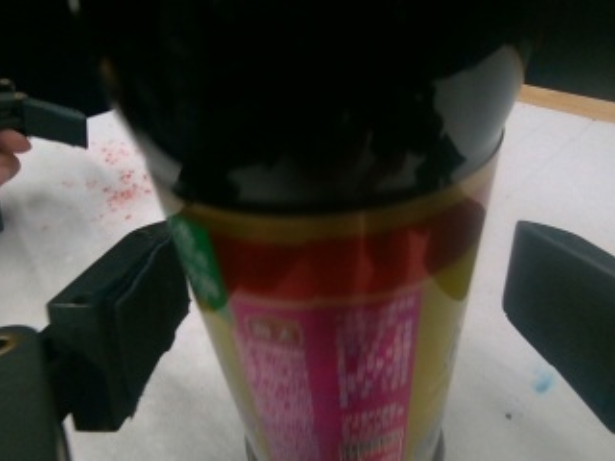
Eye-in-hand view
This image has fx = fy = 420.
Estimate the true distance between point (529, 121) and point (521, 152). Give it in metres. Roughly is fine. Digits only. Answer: 0.06
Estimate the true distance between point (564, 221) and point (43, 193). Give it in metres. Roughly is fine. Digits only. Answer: 0.37
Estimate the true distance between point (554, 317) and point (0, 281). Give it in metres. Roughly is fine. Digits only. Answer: 0.28
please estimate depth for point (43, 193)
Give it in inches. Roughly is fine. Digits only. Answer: 13
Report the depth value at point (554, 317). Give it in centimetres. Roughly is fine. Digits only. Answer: 8
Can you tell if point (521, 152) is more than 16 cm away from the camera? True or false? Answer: true
